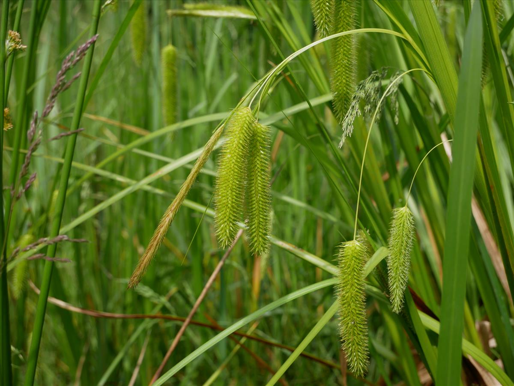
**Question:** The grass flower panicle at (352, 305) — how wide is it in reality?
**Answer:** 0.8 cm

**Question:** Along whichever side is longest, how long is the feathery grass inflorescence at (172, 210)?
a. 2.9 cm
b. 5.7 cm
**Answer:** b

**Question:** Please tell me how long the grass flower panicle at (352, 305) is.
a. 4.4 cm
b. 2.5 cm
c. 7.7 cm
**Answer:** a

